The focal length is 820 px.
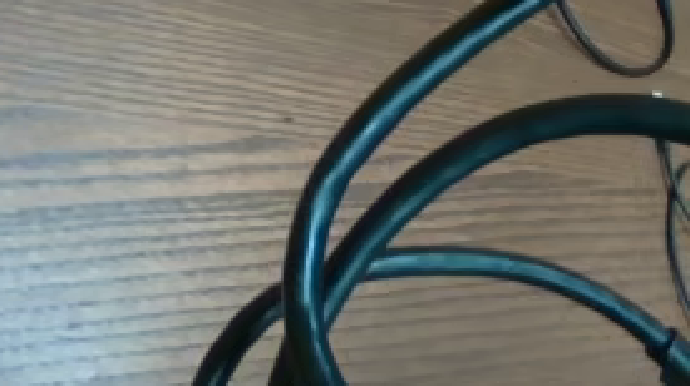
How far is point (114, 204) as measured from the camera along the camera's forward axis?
317mm

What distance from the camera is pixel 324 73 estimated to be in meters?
0.395

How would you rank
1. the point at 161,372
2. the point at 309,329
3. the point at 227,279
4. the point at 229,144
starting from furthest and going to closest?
the point at 229,144
the point at 227,279
the point at 161,372
the point at 309,329

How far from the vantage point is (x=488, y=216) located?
0.420 meters

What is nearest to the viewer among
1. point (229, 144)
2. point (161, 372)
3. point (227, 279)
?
point (161, 372)

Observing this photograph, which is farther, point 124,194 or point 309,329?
point 124,194

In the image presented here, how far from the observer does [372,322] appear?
0.361m

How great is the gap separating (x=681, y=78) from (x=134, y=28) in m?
0.382

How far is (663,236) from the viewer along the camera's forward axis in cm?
49.4

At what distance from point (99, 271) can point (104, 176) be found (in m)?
0.039

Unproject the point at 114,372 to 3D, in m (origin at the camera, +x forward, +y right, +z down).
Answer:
(0.294, -0.084, 0.066)

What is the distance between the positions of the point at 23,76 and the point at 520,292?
0.830 ft

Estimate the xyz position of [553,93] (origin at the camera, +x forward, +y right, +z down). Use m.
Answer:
(0.483, 0.122, -0.057)

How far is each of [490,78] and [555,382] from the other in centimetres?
16.8

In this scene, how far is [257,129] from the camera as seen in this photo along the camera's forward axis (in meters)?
0.364

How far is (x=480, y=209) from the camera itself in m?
0.420

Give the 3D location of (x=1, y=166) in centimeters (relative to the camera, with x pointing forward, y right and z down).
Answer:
(29.9, -12.5, -0.9)

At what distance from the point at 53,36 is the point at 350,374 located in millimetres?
182

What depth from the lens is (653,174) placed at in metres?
0.509

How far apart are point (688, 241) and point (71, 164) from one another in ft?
1.233

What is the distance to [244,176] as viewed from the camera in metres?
0.352

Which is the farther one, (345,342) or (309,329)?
(345,342)
